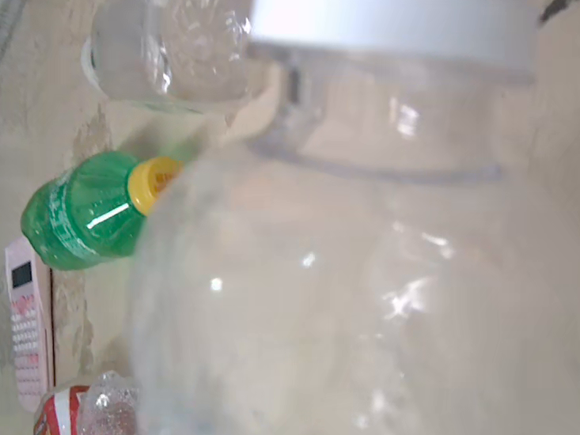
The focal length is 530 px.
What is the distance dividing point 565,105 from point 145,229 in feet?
0.76

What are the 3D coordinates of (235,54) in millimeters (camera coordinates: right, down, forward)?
(-25, -74, 276)

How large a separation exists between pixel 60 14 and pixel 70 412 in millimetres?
361

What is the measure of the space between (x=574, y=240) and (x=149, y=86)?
7.71 inches

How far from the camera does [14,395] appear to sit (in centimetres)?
58.9

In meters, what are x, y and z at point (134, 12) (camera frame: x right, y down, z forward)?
(-0.071, -0.088, 0.267)

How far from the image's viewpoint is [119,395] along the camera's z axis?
0.31 metres

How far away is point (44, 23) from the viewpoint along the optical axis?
57.5 centimetres

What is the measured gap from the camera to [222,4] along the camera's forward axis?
27.0 centimetres

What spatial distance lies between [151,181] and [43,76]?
342mm

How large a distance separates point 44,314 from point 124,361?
0.15m

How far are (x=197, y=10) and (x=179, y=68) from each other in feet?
0.09

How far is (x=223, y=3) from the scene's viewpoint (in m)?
0.27

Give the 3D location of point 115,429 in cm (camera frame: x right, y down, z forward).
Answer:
(-9.4, 11.0, 29.3)

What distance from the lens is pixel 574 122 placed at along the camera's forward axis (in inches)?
6.72

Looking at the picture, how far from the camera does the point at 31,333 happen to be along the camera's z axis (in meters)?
0.51

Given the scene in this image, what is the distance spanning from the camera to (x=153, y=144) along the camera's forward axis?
387 millimetres

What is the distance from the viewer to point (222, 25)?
0.27 meters
